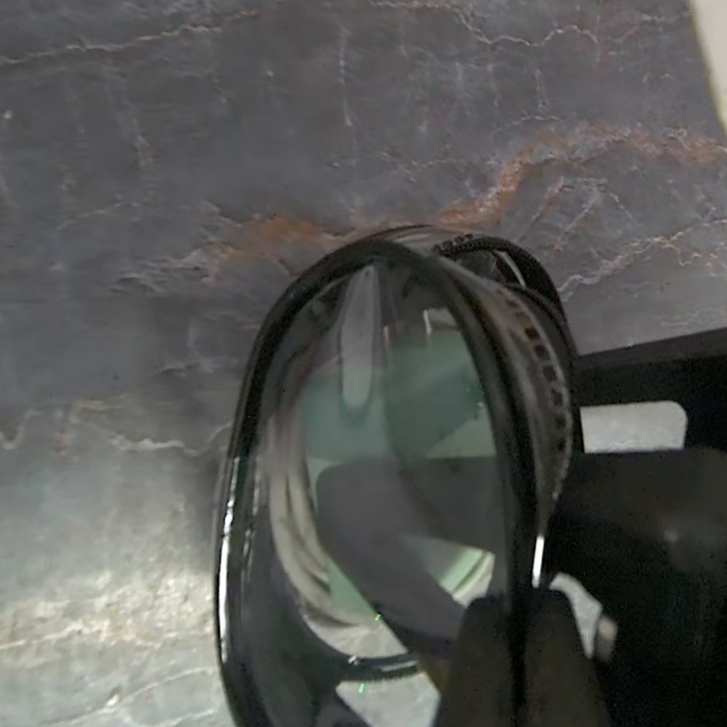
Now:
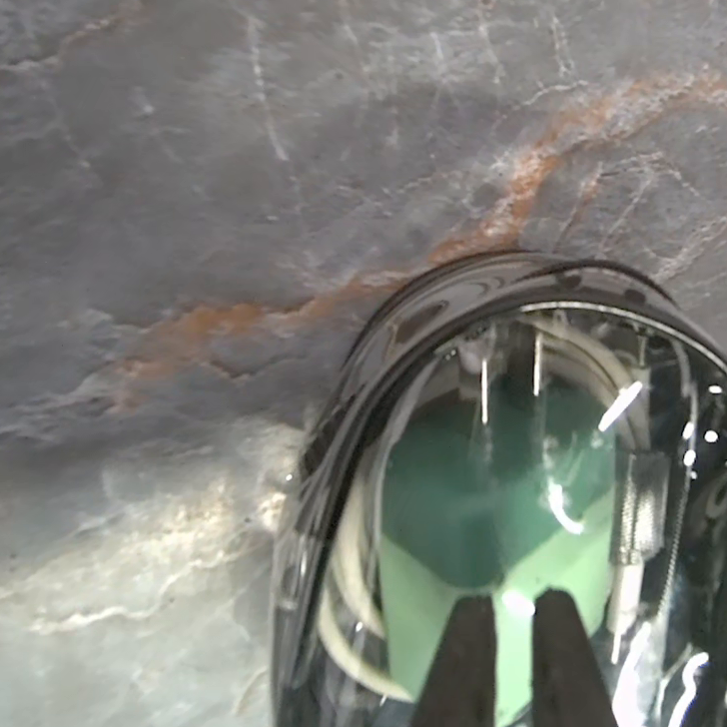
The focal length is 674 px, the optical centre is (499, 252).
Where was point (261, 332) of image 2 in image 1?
[315, 245]
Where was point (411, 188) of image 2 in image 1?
[431, 165]
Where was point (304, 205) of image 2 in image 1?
[358, 160]
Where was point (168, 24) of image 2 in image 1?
[291, 21]
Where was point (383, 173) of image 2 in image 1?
[413, 150]
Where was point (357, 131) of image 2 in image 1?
[399, 117]
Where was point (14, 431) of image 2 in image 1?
[137, 279]
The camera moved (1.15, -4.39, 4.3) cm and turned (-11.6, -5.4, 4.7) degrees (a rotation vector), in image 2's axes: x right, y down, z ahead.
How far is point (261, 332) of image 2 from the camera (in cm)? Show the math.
In image 1: (315, 245)
Lens distortion: small
Corrected for the turn = (315, 245) rotated by (11.6, 5.4, -4.7) degrees = (373, 121)
Shift in y = 121 - 332 = -211 px
Pixels from centre = 121 - 252 = -131 px
Depth = (focal length · move down - pixels from centre · move ahead) / shift = (674 · (-4.39) - (-131) · 4.3) / (-211) = (-2958.86 - (-563.3)) / (-211) = -2395.56 / (-211) = 11.4 cm
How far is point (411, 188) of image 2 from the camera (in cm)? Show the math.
In image 1: (431, 165)
Lens distortion: small
Corrected for the turn = (431, 165) rotated by (11.6, 5.4, -4.7) degrees = (480, 25)
Shift in y = 25 - 188 = -163 px
Pixels from centre = 25 - 252 = -227 px
Depth = (focal length · move down - pixels from centre · move ahead) / shift = (674 · (-4.39) - (-227) · 4.3) / (-163) = (-2958.86 - (-976.1)) / (-163) = -1982.76 / (-163) = 12.2 cm
